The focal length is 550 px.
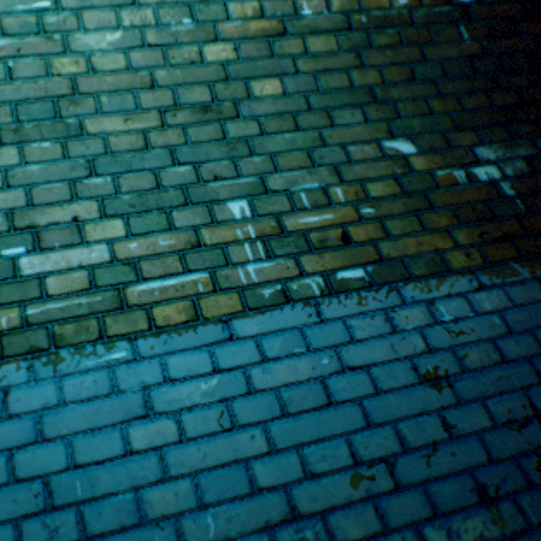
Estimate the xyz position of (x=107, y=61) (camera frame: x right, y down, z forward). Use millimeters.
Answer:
(-659, -832, 2169)

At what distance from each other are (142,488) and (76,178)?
1.12 metres

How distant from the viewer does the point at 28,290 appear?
5.50ft

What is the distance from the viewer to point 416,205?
7.36ft

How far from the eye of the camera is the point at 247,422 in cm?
159

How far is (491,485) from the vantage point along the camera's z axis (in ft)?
5.40

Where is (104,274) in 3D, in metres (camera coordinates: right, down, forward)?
(-0.56, 0.02, 1.77)

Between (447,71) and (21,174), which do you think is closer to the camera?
(21,174)

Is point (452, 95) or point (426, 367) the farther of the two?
point (452, 95)

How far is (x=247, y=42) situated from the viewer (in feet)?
7.84

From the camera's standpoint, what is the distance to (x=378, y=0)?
2.65 meters

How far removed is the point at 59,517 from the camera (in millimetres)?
1328

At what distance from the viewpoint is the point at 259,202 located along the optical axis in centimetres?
208

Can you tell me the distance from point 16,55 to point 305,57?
1.19 meters

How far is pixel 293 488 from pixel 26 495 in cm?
72

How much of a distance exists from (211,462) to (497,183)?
1.66 m

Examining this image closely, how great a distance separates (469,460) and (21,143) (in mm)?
1825

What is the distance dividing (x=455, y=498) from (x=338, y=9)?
2.06 meters

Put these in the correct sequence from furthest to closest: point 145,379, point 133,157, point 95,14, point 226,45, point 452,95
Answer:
1. point 452,95
2. point 226,45
3. point 95,14
4. point 133,157
5. point 145,379

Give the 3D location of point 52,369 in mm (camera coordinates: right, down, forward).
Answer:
(-651, 295, 1552)

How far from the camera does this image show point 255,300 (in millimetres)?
1843

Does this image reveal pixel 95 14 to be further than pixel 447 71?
No

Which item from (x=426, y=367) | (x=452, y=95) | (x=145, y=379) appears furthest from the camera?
(x=452, y=95)
